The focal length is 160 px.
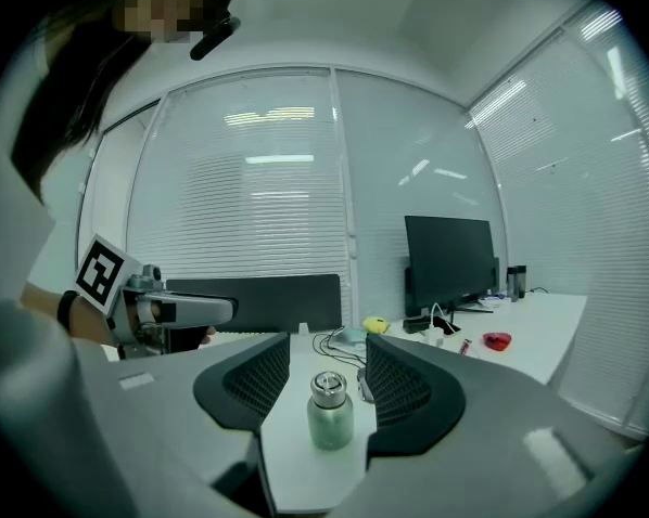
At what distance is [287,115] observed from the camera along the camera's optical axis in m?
0.717

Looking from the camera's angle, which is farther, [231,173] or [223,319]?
[231,173]

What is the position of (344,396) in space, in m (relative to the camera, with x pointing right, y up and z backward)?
(0.029, -0.200, -0.197)

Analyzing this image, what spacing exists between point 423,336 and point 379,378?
0.545 m

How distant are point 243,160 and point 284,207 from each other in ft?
1.110

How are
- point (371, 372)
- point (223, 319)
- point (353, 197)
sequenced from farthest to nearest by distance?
point (353, 197) > point (223, 319) > point (371, 372)

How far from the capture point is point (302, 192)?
70.9 cm

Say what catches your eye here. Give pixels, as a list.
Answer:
- bottle [330,413]

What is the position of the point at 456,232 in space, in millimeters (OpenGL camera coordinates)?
(602, 119, -620)

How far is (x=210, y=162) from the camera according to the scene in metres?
0.666

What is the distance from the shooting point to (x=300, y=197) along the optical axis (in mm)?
708

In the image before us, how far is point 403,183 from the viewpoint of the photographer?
0.767m

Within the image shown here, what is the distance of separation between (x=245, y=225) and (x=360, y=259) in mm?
537

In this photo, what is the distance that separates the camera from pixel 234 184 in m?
0.678

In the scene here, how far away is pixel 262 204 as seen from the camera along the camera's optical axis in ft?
2.259

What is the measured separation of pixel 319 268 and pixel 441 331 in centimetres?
50.6

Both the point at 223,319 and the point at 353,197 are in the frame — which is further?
the point at 353,197

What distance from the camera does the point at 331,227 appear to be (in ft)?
2.352
